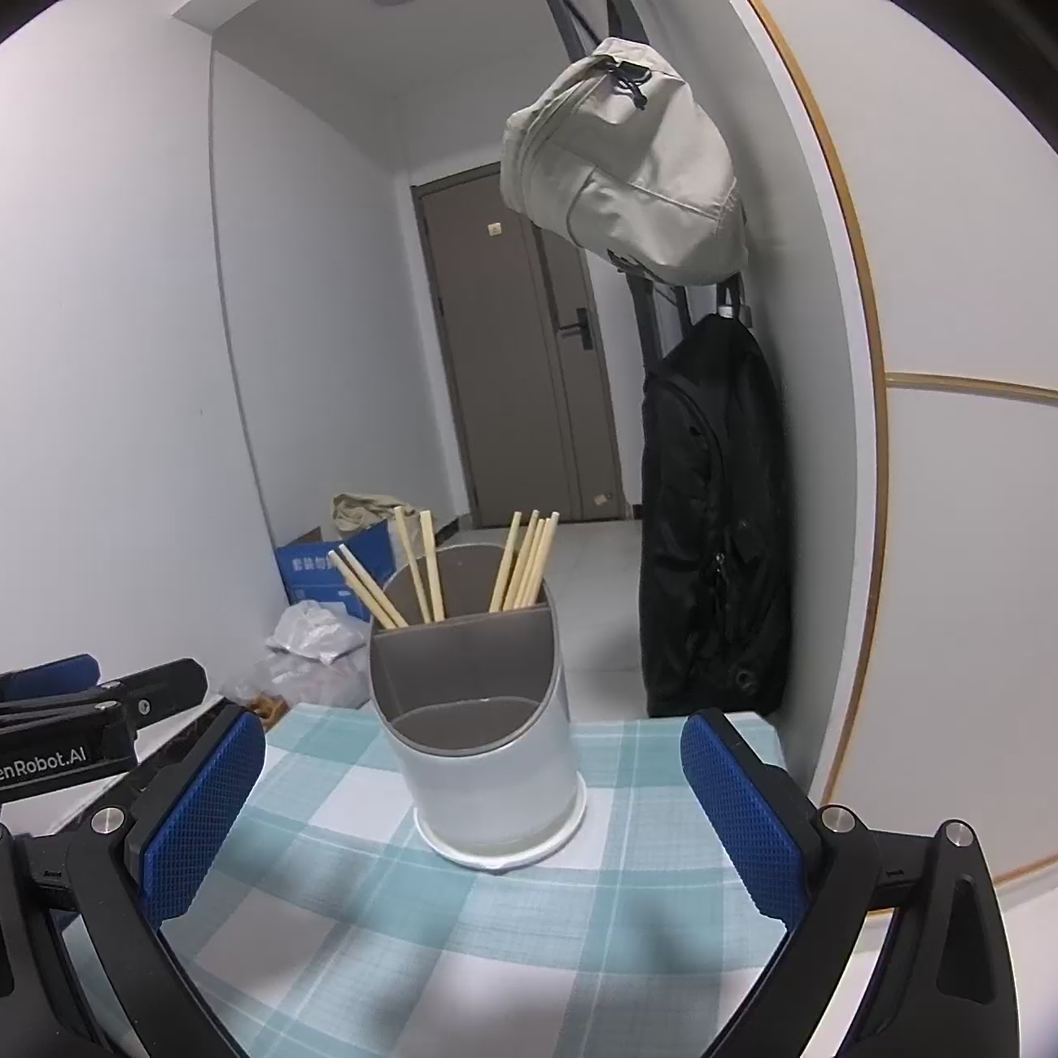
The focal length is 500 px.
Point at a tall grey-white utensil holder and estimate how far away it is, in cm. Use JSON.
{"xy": [500, 776], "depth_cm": 24.1}
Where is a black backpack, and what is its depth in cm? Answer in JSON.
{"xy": [716, 523], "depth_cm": 40.1}
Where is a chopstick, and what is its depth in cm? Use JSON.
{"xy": [418, 585], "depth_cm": 31.7}
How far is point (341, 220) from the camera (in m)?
1.78
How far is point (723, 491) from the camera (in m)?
0.39
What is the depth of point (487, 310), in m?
2.36
